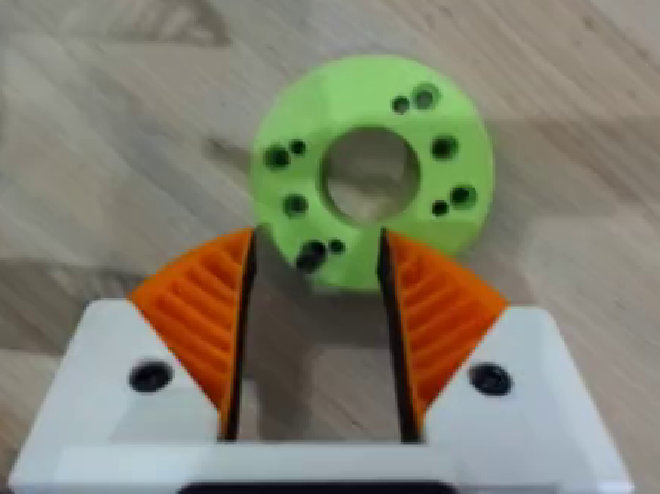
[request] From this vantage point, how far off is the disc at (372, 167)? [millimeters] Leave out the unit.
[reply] 221
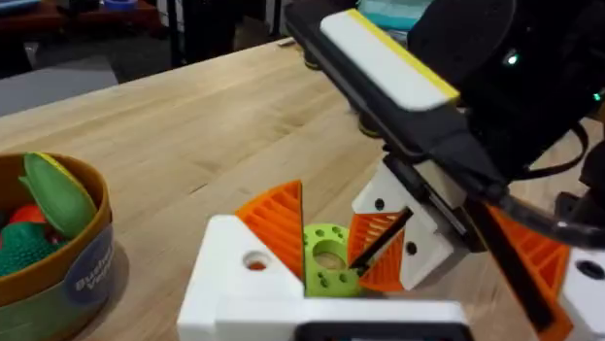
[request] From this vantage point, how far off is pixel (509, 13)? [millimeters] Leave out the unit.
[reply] 186
